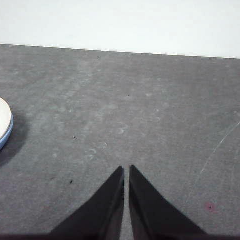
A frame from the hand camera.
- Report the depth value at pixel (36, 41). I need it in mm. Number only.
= 748
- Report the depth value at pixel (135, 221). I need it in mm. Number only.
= 102
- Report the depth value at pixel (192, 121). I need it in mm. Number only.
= 380
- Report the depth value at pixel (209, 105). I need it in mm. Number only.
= 427
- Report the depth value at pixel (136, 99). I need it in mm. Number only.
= 449
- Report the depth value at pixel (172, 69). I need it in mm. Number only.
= 588
